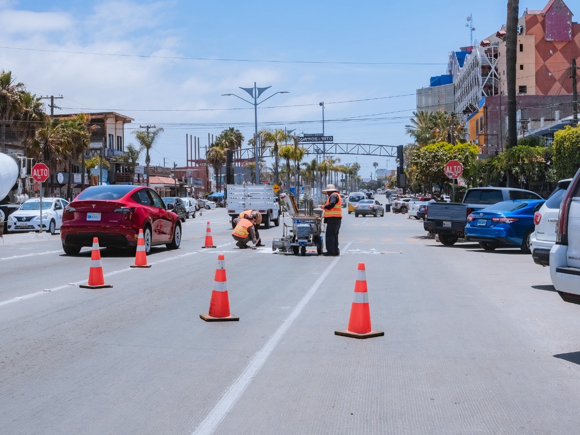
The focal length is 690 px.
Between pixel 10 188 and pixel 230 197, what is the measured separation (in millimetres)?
10382

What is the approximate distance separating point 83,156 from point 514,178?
40364 mm

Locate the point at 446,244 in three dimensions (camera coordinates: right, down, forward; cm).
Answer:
(520, 88, 2304)

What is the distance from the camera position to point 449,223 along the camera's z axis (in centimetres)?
2190

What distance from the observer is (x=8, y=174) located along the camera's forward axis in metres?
31.0

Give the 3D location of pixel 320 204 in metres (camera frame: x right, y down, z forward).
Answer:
(0.99, -0.42, 22.60)

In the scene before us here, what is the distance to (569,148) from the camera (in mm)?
30801

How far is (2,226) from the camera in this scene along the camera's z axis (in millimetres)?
24412

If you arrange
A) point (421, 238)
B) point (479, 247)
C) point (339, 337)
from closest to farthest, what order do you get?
point (339, 337), point (479, 247), point (421, 238)

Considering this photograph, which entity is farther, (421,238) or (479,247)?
(421,238)

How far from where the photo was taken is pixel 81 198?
1679 cm

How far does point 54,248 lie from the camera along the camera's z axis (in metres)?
20.2

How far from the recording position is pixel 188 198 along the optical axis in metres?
60.2

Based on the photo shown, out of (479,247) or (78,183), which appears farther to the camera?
(78,183)

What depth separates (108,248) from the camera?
19.4m

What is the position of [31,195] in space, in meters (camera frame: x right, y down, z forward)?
(-19.15, -1.66, 51.14)

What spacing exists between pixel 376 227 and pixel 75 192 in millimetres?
47149

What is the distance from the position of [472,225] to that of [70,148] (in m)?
37.9

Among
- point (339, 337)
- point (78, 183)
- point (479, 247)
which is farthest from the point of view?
point (78, 183)

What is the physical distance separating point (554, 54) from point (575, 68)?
46.8m

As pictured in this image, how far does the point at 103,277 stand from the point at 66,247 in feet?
18.8

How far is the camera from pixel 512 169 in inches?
1464

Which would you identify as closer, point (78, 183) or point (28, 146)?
point (28, 146)
